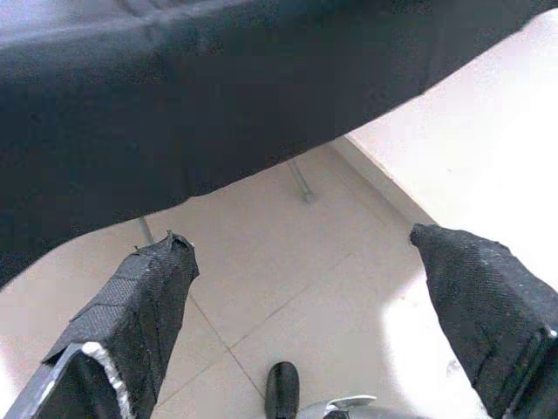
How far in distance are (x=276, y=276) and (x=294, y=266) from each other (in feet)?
0.172

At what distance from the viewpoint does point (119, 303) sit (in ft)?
0.219

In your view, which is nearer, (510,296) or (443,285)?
(510,296)

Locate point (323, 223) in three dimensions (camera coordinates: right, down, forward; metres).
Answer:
(0.106, 0.037, 0.963)

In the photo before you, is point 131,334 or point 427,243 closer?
point 131,334

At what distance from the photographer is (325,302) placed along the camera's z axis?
2.816 ft

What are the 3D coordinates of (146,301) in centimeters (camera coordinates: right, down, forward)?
(-2.8, 1.8, 7.2)

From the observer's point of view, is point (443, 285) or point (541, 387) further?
point (443, 285)

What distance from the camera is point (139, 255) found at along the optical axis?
0.085m

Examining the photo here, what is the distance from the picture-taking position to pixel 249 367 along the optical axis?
744 millimetres

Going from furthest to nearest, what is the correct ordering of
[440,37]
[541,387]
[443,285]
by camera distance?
1. [440,37]
2. [443,285]
3. [541,387]

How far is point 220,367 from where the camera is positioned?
72.8 centimetres

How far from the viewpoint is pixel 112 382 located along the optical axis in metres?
0.063

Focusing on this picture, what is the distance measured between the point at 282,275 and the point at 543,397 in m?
0.806

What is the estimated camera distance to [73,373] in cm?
5.6

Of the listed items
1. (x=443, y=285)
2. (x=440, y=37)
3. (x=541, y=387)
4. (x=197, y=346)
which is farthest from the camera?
(x=197, y=346)

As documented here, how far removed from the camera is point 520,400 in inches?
2.56

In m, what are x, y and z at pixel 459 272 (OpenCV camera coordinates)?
(0.040, 0.014, 0.081)

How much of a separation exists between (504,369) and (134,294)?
0.072m

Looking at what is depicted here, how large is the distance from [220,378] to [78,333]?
737 millimetres

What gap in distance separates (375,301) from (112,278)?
2.920 feet

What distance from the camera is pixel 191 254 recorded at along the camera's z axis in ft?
0.331

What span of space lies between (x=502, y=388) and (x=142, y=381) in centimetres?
7.0
